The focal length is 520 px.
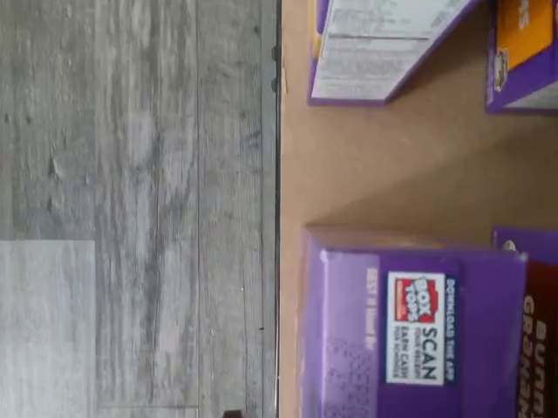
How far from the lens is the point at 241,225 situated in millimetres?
391

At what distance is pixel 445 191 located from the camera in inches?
12.50

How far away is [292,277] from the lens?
32.0 cm

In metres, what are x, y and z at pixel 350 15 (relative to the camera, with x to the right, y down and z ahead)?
(0.021, -0.065, 0.169)

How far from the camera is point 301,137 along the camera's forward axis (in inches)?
12.58

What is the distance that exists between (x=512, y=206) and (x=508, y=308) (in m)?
0.215

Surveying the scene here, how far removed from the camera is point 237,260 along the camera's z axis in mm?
391

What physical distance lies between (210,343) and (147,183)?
12.8 cm

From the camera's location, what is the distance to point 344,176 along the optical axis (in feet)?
1.046

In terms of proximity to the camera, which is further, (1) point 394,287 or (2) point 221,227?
(2) point 221,227

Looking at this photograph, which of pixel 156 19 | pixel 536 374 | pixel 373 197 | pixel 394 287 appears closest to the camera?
pixel 394 287

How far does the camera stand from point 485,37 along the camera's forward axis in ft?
1.032

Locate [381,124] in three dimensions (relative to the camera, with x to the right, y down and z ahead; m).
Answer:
(0.057, -0.057, 0.317)

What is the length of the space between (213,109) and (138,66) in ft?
0.206

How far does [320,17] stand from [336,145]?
14.2 centimetres

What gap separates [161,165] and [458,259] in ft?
0.997

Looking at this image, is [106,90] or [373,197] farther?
[106,90]

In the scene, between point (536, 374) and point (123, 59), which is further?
point (123, 59)

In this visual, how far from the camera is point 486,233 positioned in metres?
0.317

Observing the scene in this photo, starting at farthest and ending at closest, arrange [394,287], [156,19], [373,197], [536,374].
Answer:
[156,19]
[373,197]
[536,374]
[394,287]

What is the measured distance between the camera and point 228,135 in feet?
1.277

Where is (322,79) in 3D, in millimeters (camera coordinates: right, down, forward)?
(17, -67, 255)

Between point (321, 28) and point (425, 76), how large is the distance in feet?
0.492
